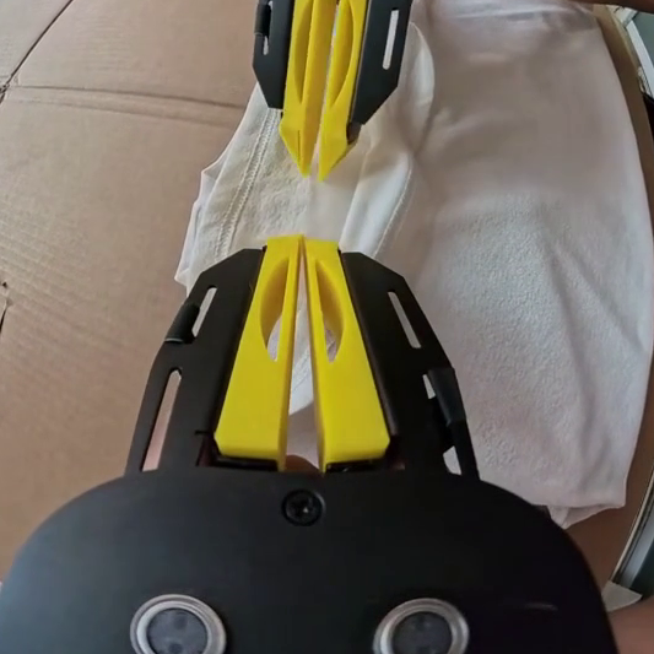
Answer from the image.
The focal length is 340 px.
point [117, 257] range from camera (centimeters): 28.3
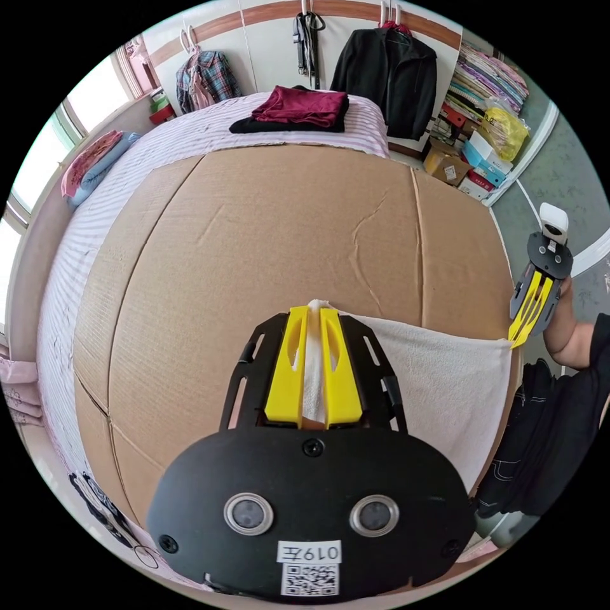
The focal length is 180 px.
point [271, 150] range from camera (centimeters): 38.1
